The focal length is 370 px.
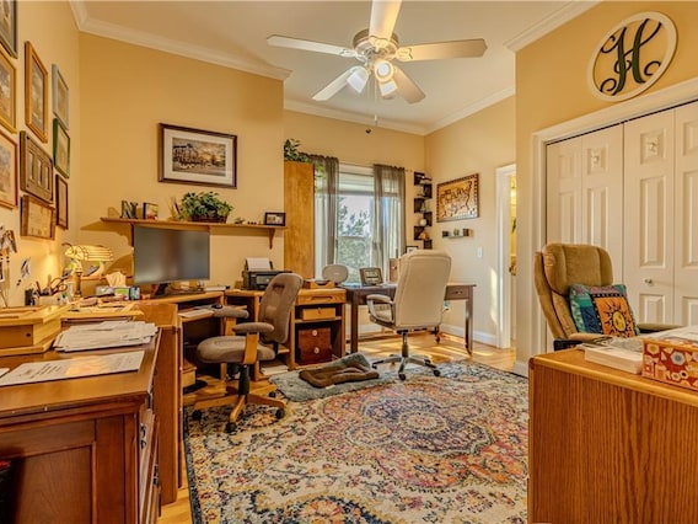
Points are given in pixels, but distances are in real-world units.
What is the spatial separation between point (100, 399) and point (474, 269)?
437cm

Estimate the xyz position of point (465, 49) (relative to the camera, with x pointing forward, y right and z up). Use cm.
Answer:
(236, 75, 136)

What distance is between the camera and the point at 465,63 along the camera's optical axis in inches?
136

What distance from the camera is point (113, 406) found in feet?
2.32

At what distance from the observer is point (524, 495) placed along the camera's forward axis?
158cm

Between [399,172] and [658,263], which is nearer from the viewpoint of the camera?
[658,263]

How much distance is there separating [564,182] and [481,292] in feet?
6.20

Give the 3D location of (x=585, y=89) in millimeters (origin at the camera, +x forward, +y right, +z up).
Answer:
(2626, 1719, 1252)

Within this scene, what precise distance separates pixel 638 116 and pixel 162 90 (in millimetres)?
3656

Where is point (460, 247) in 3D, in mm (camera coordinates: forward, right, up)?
(4791, 1457, 185)

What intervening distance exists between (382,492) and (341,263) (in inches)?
132

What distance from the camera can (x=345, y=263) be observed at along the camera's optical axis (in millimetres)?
4905

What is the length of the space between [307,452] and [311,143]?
11.9 ft

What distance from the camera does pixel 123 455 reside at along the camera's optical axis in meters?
0.73

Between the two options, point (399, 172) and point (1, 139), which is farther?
point (399, 172)

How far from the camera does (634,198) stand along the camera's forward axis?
2.40 meters

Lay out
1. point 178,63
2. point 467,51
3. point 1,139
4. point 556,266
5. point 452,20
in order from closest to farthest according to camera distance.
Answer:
point 1,139 < point 556,266 < point 467,51 < point 452,20 < point 178,63

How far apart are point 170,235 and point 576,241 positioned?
10.3 feet

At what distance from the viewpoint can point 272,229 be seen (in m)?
3.76

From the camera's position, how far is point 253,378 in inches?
125

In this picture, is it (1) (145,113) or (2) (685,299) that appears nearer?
(2) (685,299)

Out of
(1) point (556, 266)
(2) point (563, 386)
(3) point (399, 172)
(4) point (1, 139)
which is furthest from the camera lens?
(3) point (399, 172)

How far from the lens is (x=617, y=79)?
2.42 m
